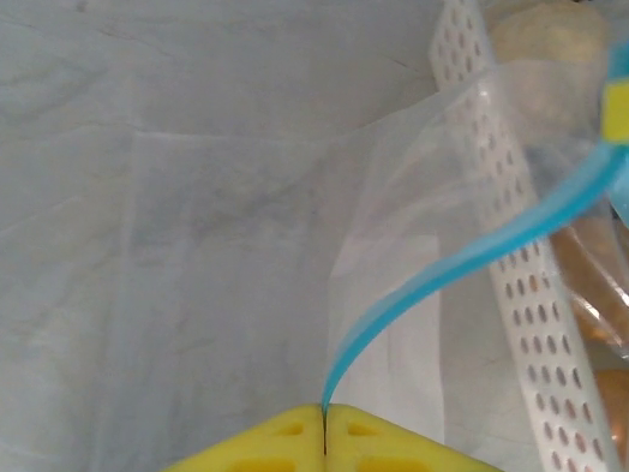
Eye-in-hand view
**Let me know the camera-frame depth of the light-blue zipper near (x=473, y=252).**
around 0.267m

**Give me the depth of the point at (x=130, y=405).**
around 0.253m

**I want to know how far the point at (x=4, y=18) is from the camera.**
around 0.308m

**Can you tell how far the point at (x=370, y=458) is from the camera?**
around 0.070m

